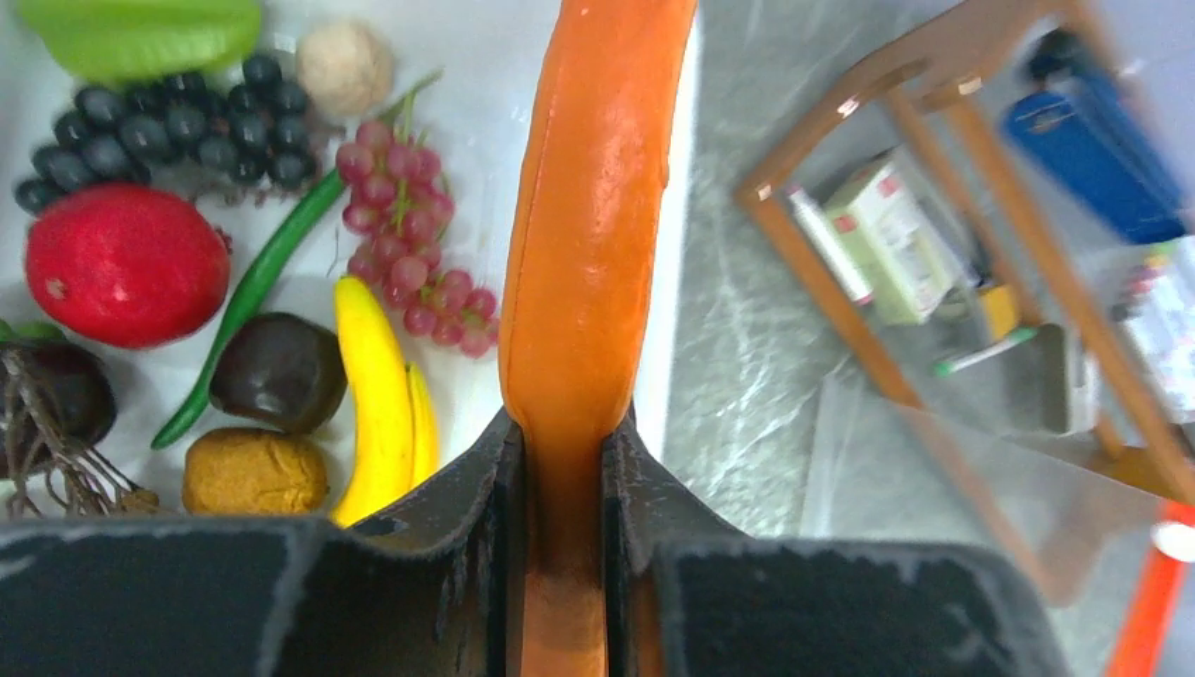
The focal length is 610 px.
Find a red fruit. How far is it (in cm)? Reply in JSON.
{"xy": [126, 254], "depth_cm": 25.3}
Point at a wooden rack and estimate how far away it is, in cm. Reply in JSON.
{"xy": [956, 50], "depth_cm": 34.5}
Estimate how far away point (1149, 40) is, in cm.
64.8
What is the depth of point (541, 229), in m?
0.110
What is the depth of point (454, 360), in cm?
36.5
